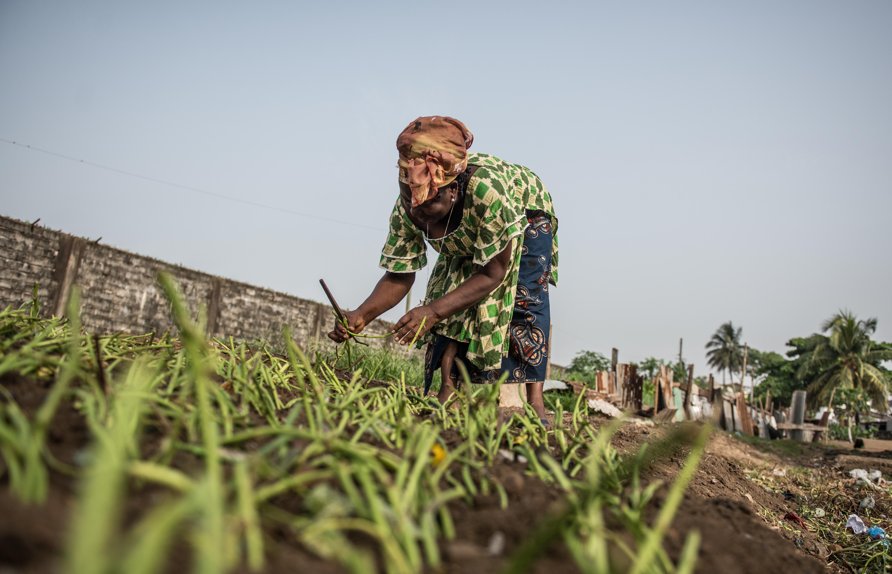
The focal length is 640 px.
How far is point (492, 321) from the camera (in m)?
2.029
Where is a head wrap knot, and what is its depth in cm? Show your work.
Location: (432, 154)
Edge pixels: (412, 206), (451, 118)
Apparent span = sqrt((451 - 412)^2 + (206 - 118)^2) = 96 px
Physical span: about 27.7 cm
Distance from the camera = focal length * physical span / apparent span = 640 * 27.7 / 96 = 184.7 cm
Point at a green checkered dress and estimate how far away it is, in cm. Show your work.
Location: (474, 251)
Edge pixels: (452, 337), (500, 160)
Apparent span = sqrt((500 - 452)^2 + (337 - 160)^2) = 183 px
Physical span: about 58.6 cm
Distance from the camera = focal length * physical span / apparent span = 640 * 58.6 / 183 = 204.9 cm
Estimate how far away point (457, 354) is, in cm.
214.8
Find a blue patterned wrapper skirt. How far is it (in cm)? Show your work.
Location: (521, 320)
Edge pixels: (483, 382), (549, 217)
Apparent span = sqrt((549 - 483)^2 + (382 - 217)^2) = 178 px
Physical span: about 59.5 cm
Distance from the camera = focal length * physical span / apparent span = 640 * 59.5 / 178 = 213.9 cm
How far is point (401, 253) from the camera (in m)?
2.150
